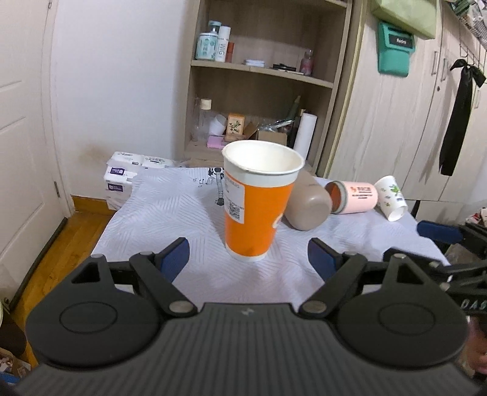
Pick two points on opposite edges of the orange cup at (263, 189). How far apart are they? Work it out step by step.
Real size: about 14.3 cm
Edges: (262, 141), (265, 255)
Size in the image = sqrt((265 - 262)^2 + (255 - 141)^2) = 114 px
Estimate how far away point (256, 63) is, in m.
0.721
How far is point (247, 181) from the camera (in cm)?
21.1
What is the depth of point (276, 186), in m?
0.216
